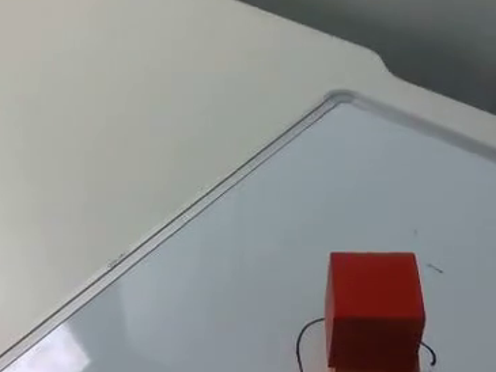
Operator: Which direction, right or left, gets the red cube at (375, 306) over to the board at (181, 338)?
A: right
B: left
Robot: B
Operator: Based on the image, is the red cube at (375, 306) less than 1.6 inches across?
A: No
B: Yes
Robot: A
